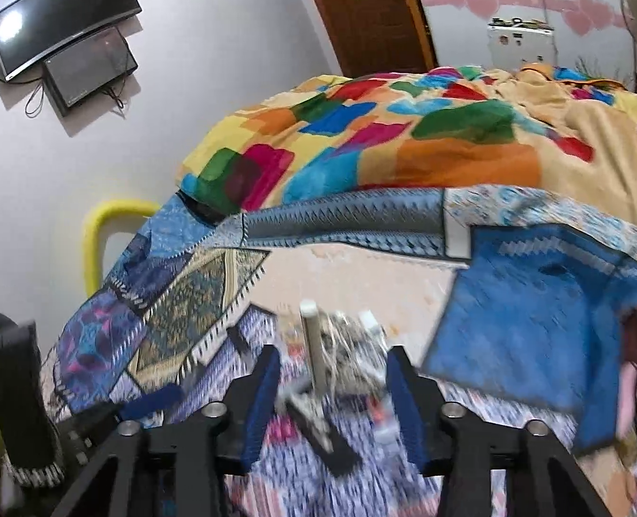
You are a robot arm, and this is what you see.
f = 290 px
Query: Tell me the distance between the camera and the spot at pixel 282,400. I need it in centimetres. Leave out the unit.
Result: 21.1
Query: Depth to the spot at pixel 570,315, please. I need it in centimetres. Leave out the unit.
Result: 16.5
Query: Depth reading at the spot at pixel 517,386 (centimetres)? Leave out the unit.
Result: 15.2
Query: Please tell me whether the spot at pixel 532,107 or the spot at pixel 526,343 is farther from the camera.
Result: spot at pixel 532,107
